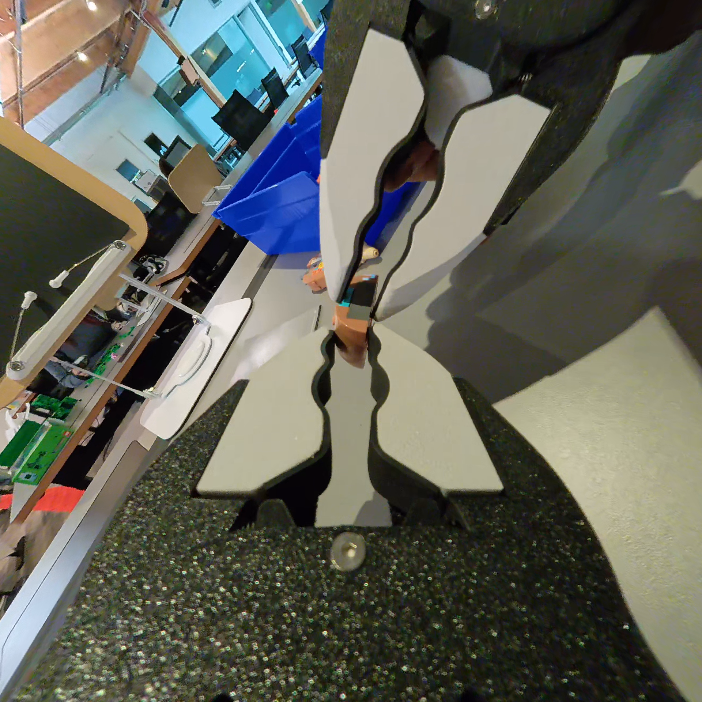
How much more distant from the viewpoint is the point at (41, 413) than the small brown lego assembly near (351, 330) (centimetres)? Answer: 136.8
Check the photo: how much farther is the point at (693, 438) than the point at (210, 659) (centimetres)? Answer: 7.1
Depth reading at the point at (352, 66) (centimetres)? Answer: 10.2
